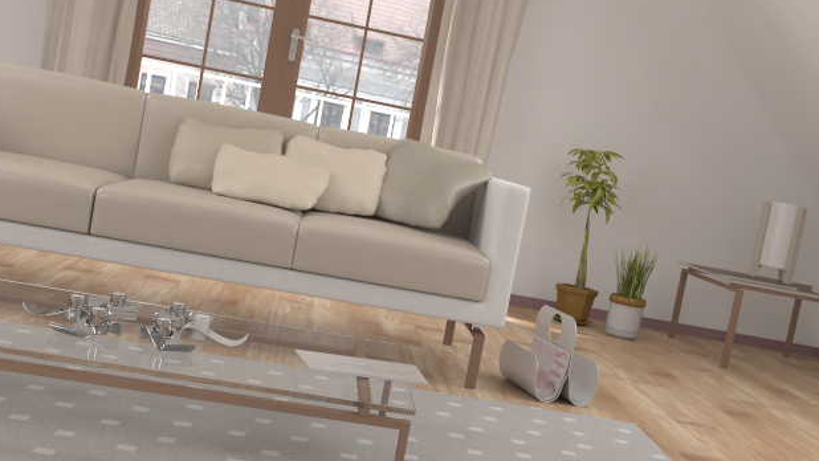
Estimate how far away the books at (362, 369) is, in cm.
260.0
